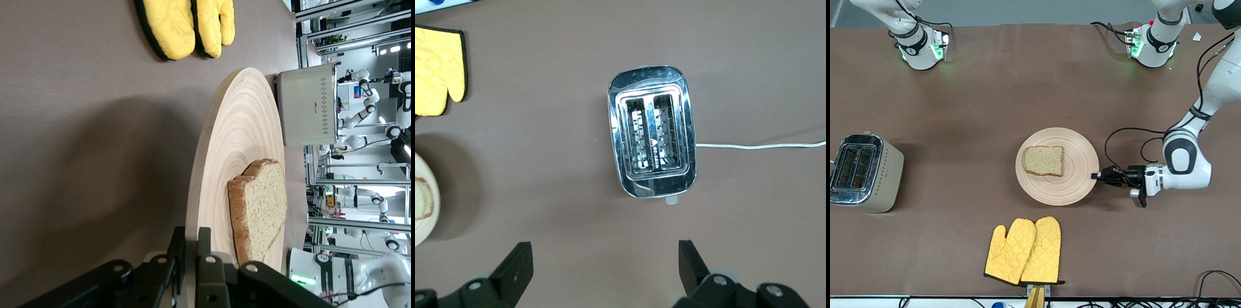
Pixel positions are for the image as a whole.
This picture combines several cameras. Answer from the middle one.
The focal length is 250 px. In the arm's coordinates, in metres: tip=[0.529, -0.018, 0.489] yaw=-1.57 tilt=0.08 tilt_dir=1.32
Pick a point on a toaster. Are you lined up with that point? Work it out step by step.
Toaster: at (653, 141)
Going straight down, the gripper lands at: (628, 170)
Gap right in the image ≈ 0.048 m
Gap up in the image ≈ 0.054 m
Image right, in the arm's axes = (cos(yaw), sin(yaw)) = (cos(-1.57), sin(-1.57)) = (0.001, -1.000)
Image up, in the arm's axes = (-sin(yaw), cos(yaw)) = (1.000, 0.001)
Move = gap right × image right + gap up × image up = 0.048 × (0.001, -1.000) + 0.054 × (1.000, 0.001) = (0.054, -0.048) m
Goal = tip + move = (0.529, -0.018) + (0.054, -0.048) = (0.583, -0.066) m
Distance to move = √(0.054² + (-0.048)²) = 0.072 m
Lined up (within 0.02 m)? 0.072 ≥ 0.02, so no
